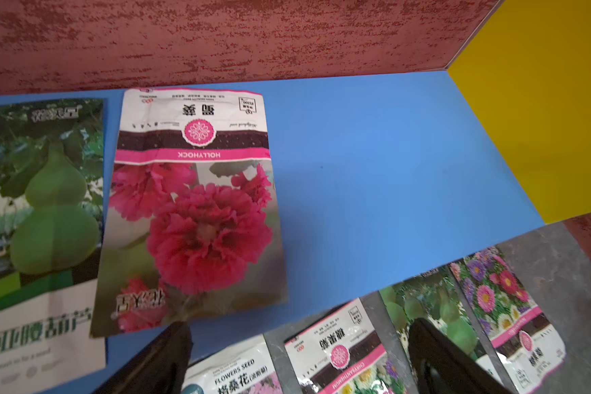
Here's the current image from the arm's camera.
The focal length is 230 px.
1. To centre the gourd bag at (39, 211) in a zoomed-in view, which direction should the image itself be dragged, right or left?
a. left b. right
b.
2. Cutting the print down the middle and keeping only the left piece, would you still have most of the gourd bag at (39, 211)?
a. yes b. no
a.
